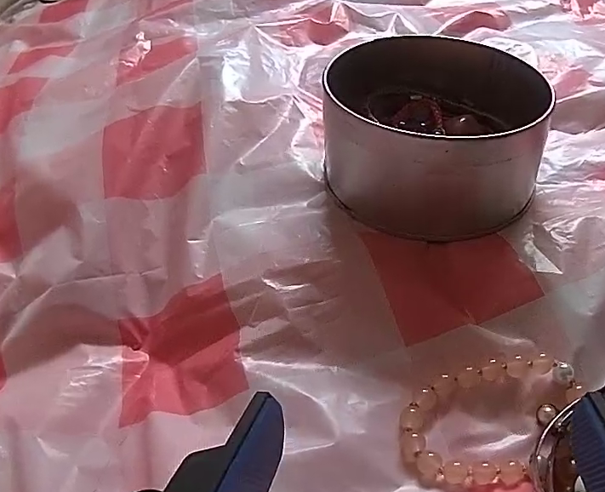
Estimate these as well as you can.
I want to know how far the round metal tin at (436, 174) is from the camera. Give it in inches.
Around 7.3 in.
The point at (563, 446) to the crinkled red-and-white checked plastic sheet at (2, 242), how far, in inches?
Around 10.4 in.
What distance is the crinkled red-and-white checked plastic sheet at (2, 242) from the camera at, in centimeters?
Around 24.1 cm.
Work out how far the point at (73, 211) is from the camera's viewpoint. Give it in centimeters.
Around 22.8 cm.
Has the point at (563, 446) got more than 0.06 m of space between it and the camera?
Yes.
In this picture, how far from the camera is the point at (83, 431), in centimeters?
Around 17.3 cm.
